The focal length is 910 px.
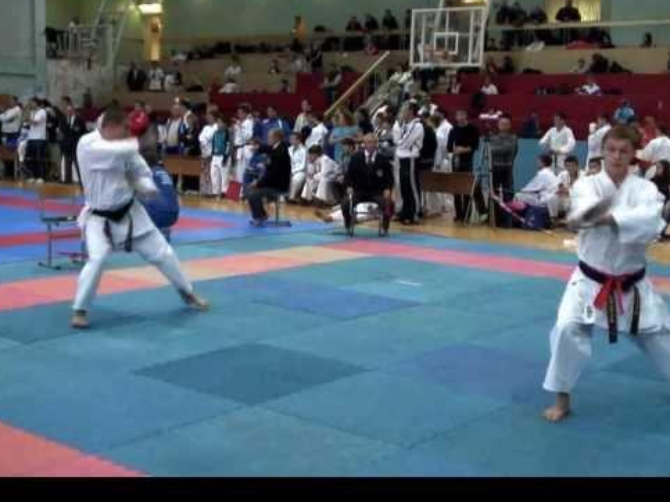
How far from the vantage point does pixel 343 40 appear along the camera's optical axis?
25.5 meters

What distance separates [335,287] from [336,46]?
18.5 metres

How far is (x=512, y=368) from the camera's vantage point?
5.74 metres

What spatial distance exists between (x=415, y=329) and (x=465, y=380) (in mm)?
1309

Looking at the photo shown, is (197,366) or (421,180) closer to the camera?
(197,366)

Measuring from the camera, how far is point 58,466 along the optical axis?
3980 millimetres

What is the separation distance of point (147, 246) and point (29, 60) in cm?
2042

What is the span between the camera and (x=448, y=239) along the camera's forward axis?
1183cm

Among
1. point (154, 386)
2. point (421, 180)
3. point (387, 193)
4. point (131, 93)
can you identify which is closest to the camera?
point (154, 386)

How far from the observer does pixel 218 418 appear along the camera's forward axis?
4.68 m

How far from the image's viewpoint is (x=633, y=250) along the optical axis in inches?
186

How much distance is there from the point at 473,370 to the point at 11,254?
5786 mm

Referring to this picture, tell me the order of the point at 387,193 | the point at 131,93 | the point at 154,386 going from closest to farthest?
the point at 154,386
the point at 387,193
the point at 131,93

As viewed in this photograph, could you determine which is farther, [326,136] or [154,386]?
[326,136]

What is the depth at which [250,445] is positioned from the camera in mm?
4273

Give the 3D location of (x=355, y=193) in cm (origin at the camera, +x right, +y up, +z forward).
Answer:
(27, 75, 1189)

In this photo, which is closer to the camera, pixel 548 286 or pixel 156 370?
pixel 156 370

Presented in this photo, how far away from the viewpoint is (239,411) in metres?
4.79

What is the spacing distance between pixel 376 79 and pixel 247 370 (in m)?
16.9

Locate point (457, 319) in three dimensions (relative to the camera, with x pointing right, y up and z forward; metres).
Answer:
(0.94, -0.53, 7.07)

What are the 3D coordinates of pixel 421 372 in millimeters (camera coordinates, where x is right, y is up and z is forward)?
(527, -744, 5612)

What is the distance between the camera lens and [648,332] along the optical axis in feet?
15.6

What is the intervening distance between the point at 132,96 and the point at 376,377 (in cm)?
2153
